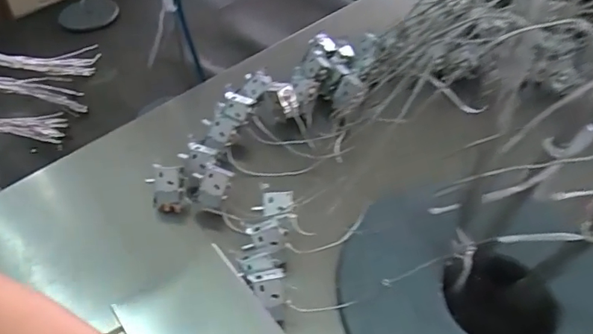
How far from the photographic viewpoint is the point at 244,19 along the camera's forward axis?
47.60 inches

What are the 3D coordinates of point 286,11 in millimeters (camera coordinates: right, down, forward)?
(-28, -394, 1227)

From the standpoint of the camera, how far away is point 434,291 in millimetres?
543

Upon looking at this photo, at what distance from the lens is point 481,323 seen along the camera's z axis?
532 millimetres

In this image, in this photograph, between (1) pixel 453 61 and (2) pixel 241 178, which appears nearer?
(2) pixel 241 178

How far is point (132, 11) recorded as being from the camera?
1159mm

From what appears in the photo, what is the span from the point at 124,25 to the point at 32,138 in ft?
1.374

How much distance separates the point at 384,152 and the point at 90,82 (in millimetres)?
692

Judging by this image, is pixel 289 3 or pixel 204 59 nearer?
pixel 204 59

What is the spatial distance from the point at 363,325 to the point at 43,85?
0.707 metres

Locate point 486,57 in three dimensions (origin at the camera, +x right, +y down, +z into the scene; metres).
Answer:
(0.269, -0.158, 0.740)

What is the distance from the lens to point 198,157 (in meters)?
0.583

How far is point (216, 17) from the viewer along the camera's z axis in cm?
120.8

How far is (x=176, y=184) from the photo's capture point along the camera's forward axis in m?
0.569

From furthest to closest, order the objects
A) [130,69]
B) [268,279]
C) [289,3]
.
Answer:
[289,3] > [130,69] > [268,279]

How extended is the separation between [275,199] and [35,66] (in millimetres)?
611

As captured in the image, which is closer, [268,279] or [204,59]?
[268,279]

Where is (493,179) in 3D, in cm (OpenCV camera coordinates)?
(19.0, 1.2, 50.8)

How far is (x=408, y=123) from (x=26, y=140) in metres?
0.671

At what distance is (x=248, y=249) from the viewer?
0.519 m

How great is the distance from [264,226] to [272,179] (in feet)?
0.406

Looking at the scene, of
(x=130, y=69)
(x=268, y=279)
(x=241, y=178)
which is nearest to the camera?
(x=268, y=279)

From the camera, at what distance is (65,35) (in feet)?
3.608
